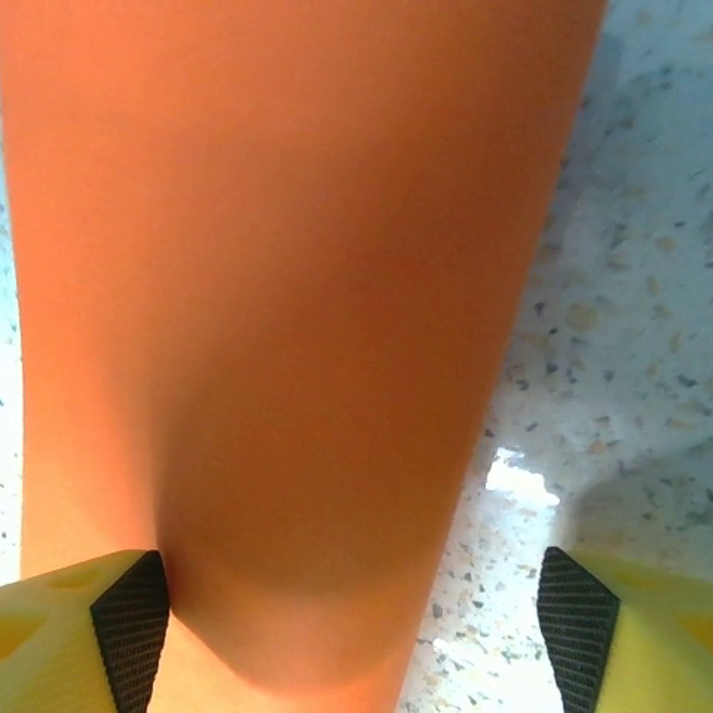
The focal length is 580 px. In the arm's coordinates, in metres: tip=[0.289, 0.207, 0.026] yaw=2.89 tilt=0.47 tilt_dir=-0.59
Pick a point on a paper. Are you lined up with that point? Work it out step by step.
Paper: at (282, 296)
Spot straight below the gripper: (373, 551)
Error right in the picture ≈ -0.014 m
Error up in the picture ≈ 0.044 m
Picture right, in the arm's axes = (cos(yaw), sin(yaw)) = (cos(2.89), sin(2.89)) = (-0.969, 0.249)
Picture up, in the arm's axes = (-sin(yaw), cos(yaw)) = (-0.249, -0.969)
Move = error right * picture right + error up * picture up = -0.014 * (-0.969, 0.249) + 0.044 * (-0.249, -0.969) = (0.003, -0.046) m
New position = tip + move = (0.289, 0.207) + (0.003, -0.046) = (0.292, 0.161) m
Length of the move = sqrt(0.003^2 + (-0.046)^2) = 0.046 m
Lined up (within 0.02 m)? 0.046 >= 0.02, so no
